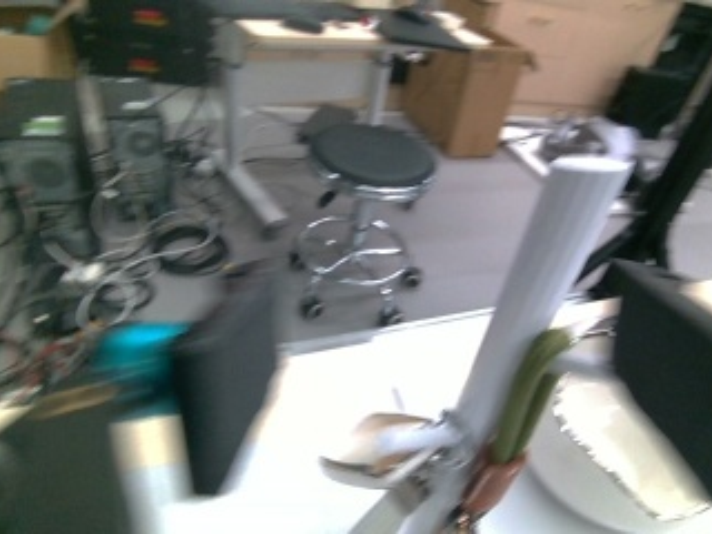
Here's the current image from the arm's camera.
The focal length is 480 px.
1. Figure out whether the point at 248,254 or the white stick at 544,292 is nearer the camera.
The white stick at 544,292 is the nearer one.
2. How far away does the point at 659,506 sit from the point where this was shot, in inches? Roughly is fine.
Close to 11 in.
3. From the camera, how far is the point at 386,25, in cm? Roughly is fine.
The depth is 135 cm.
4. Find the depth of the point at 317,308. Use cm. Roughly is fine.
Maybe 134 cm.
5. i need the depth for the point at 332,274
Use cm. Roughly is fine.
About 147 cm from the camera.
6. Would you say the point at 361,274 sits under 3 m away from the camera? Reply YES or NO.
YES
